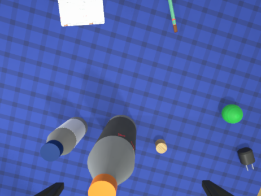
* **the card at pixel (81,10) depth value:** 34.9 cm
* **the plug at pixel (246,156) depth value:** 35.8 cm
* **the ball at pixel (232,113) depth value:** 33.0 cm
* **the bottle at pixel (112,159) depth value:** 22.5 cm
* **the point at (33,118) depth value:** 39.4 cm
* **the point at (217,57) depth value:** 34.9 cm
